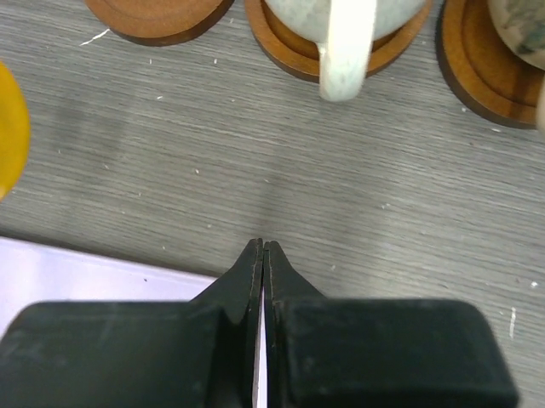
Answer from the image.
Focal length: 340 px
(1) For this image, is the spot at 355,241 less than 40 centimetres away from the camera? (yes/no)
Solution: yes
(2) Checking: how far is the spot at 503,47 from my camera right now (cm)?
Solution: about 18.1 centimetres
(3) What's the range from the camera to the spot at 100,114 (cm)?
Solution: about 21.7 centimetres
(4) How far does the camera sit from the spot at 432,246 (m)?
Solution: about 0.194 metres
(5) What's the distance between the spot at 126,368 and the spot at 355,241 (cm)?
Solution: about 18.1 centimetres
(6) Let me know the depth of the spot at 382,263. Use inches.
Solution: about 7.8 inches
